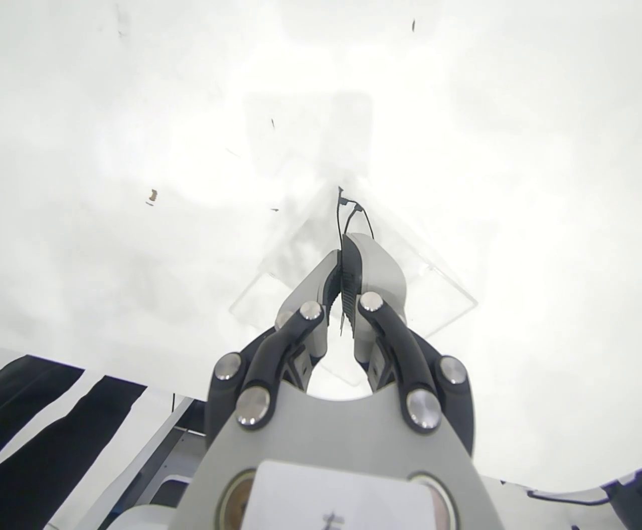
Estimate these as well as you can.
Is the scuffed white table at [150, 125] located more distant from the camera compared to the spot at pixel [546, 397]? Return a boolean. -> false
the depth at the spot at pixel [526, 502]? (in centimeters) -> about 167.0 centimeters
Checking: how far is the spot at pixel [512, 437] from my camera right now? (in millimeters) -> about 230 millimeters
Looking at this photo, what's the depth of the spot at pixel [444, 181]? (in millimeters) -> about 126 millimeters
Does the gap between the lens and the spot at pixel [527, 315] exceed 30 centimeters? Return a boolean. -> false
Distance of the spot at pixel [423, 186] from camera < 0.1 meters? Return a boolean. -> false
